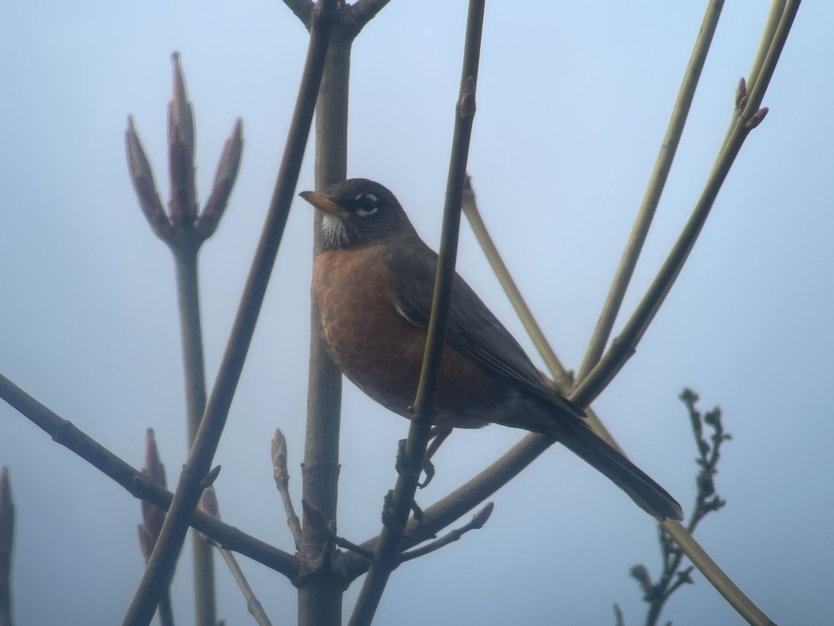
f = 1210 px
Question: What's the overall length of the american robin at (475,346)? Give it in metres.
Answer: Approximately 0.22 meters.

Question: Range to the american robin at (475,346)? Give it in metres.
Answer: Approximately 0.55 meters.

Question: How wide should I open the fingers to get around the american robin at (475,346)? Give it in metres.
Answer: Approximately 0.07 meters.

